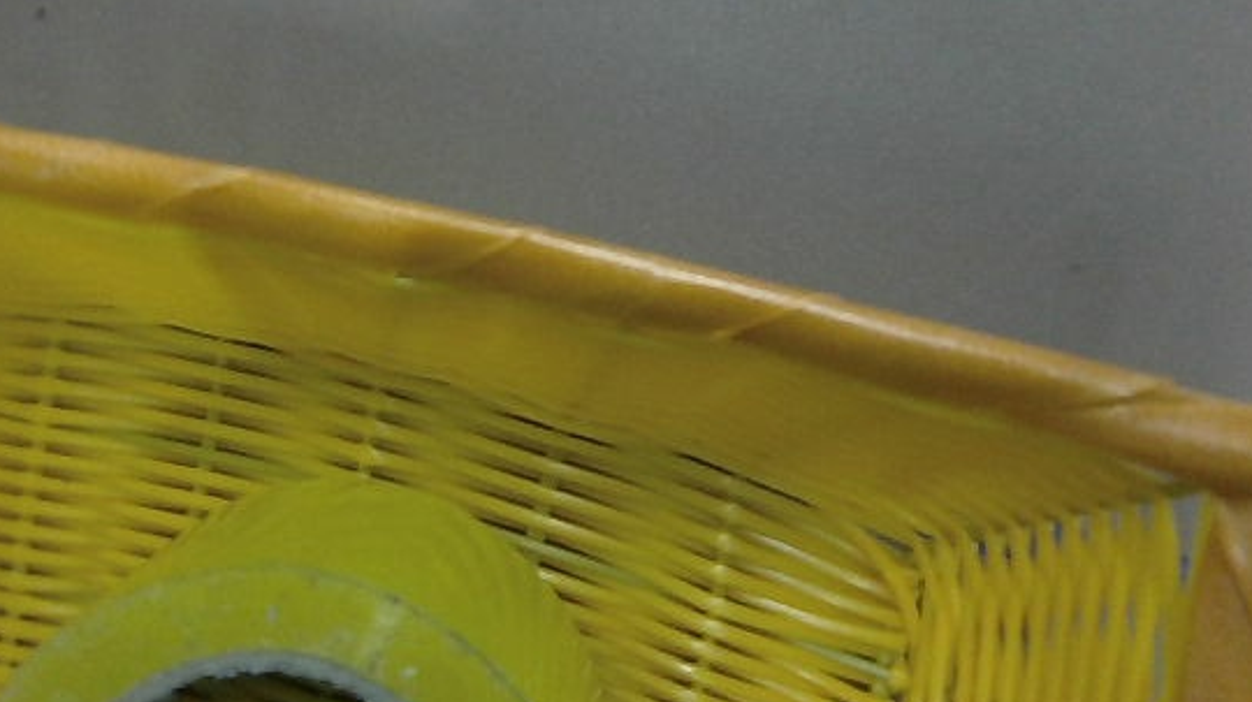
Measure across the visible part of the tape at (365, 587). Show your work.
Actual size ≈ 9.3 cm
Edges: (56, 635), (578, 635)
Size in the image = 578 - 56 = 522 px
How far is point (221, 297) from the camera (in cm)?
19.7
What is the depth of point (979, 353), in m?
0.154
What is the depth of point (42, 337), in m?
0.224
